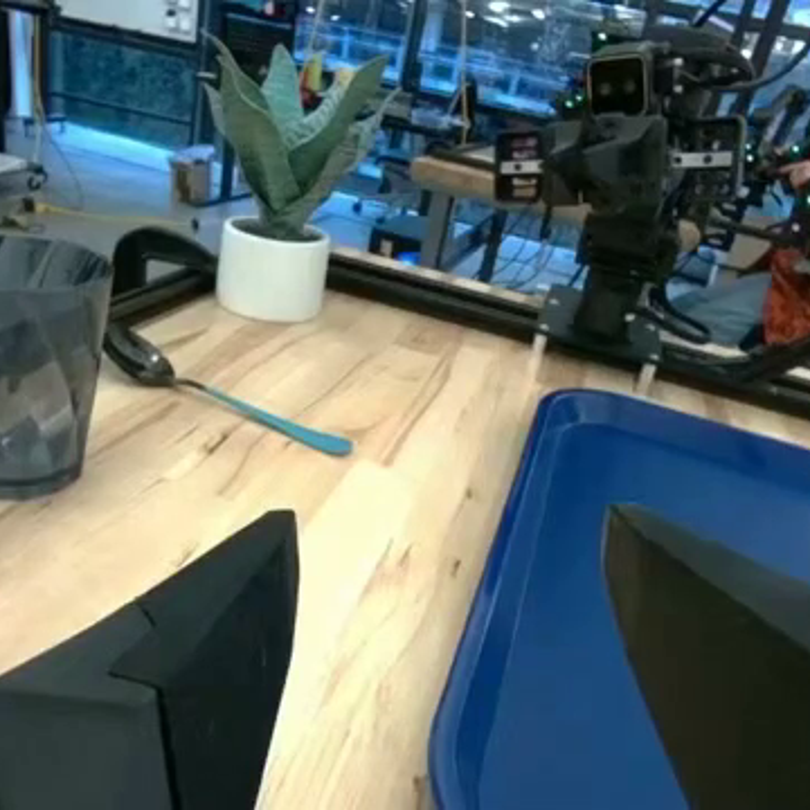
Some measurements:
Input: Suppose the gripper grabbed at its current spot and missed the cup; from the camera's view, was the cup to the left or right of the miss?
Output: left
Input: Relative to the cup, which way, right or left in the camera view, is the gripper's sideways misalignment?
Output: right
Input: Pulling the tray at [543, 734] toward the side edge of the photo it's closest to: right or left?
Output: right
